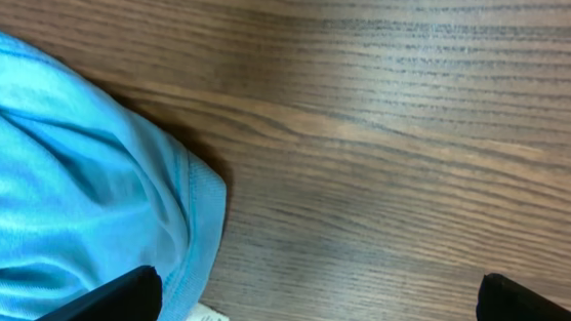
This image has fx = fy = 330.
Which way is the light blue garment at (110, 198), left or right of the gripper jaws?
left
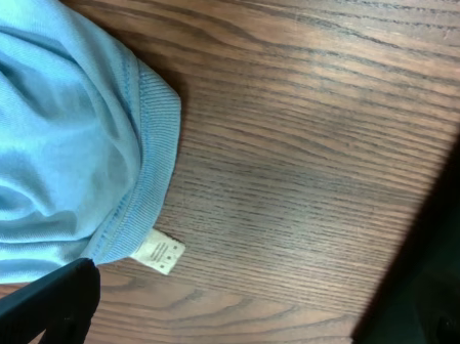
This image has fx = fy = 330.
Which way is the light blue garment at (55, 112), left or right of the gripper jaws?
left
